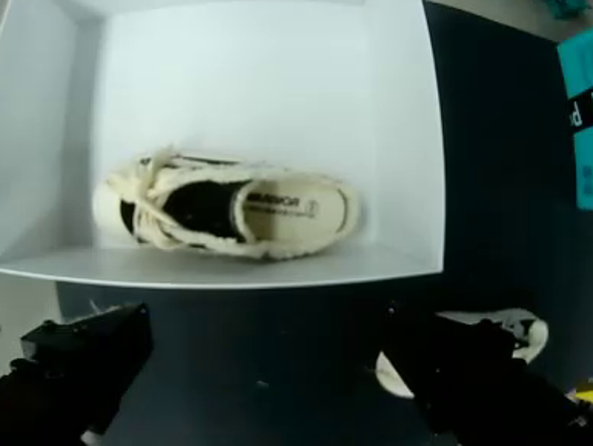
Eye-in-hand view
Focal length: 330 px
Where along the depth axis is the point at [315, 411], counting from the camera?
From the viewpoint of this photo, the point at [315, 411] is 372 mm away.
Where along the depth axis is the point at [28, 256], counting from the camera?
From the viewpoint of this photo, the point at [28, 256] is 250 mm away.
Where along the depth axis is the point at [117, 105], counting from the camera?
From the viewpoint of this photo, the point at [117, 105] is 314 mm away.
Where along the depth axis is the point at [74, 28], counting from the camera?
From the viewpoint of this photo, the point at [74, 28] is 285 mm away.
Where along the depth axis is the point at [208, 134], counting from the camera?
From the viewpoint of this photo, the point at [208, 134] is 328 mm away.
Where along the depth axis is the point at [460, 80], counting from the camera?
From the viewpoint of this photo, the point at [460, 80] is 353 mm away.
